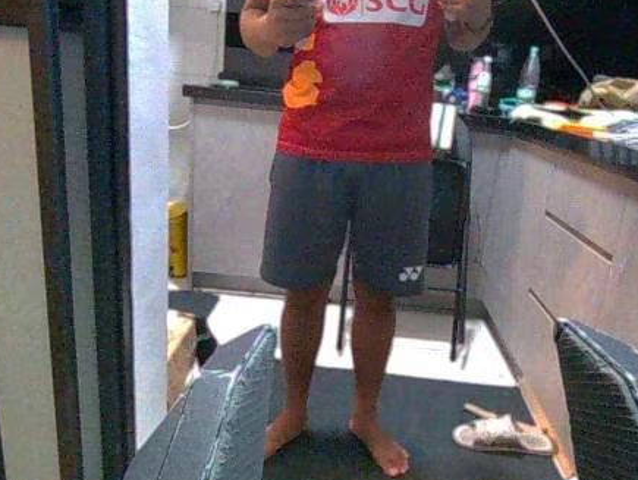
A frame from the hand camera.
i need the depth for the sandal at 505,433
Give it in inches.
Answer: 58.0 inches
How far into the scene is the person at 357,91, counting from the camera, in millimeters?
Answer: 1166 millimeters
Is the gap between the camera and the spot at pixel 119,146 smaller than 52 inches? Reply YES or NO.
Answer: YES
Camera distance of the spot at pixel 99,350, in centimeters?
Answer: 102.0 centimeters
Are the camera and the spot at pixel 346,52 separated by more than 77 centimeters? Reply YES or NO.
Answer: YES
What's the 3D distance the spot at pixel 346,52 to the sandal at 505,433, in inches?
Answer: 39.2 inches
